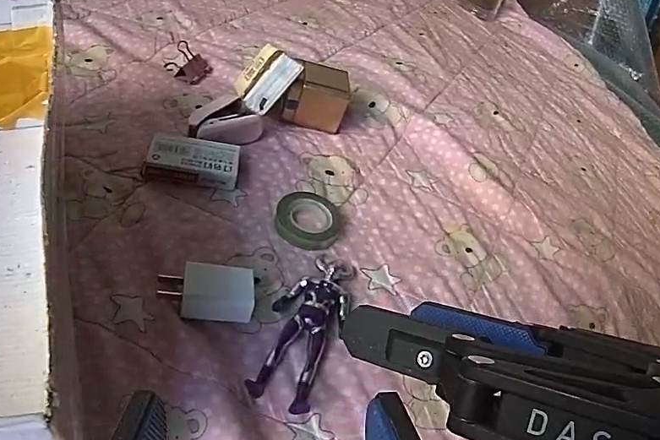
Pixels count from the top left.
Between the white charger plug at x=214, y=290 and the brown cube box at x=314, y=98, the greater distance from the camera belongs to the brown cube box.
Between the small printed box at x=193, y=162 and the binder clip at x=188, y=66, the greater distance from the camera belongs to the binder clip.
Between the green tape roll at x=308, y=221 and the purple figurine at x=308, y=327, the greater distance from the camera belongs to the green tape roll.
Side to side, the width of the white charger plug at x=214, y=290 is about 34 mm.
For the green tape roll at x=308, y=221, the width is 50 mm.
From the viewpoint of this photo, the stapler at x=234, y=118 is 408 mm away.
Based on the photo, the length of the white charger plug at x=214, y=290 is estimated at 60 mm.
